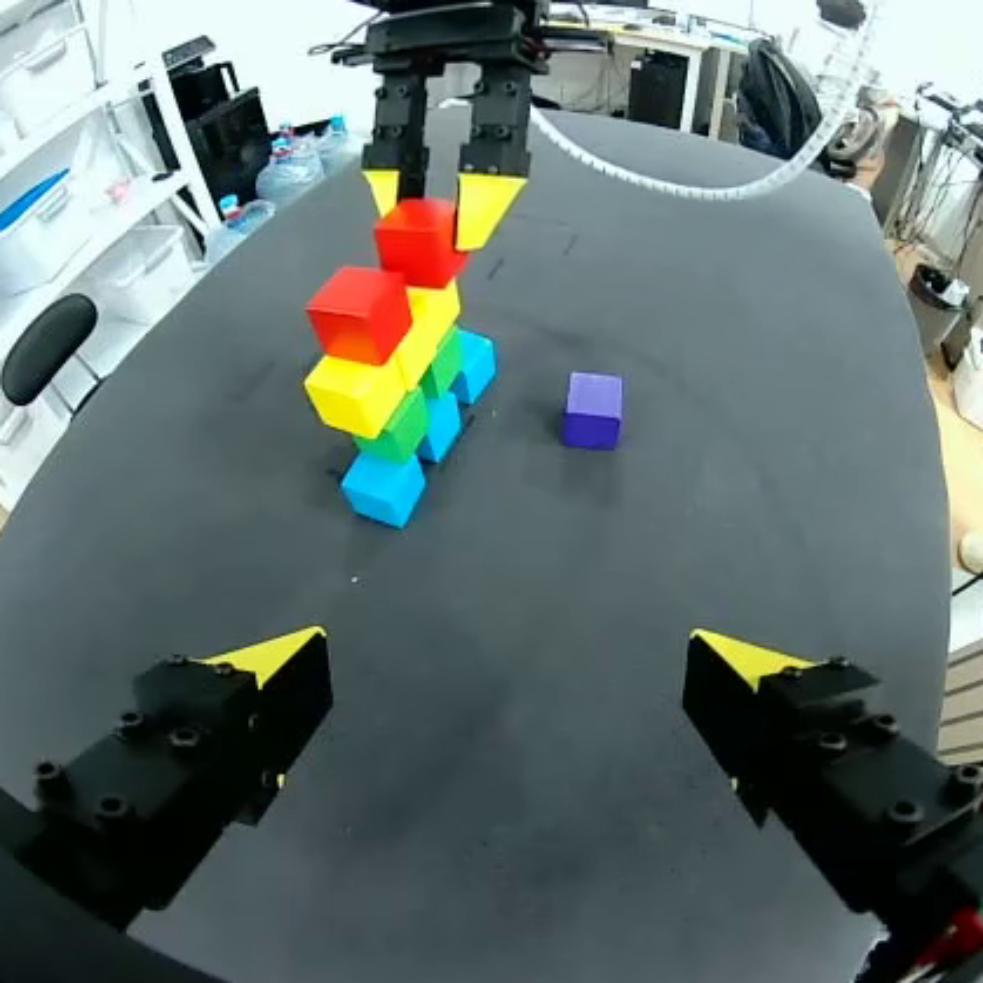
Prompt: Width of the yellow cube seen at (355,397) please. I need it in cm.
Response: 4.1 centimetres, roughly.

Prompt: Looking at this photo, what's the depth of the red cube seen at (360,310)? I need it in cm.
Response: The depth is 18.1 centimetres.

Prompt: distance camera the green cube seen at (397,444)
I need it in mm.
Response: 230 millimetres from the camera.

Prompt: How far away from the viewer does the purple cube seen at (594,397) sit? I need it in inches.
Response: Around 10.4 inches.

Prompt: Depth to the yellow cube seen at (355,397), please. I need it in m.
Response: Estimated at 0.196 metres.

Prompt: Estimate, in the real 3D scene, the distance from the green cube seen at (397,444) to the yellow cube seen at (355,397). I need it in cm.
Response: That's roughly 4.0 centimetres.

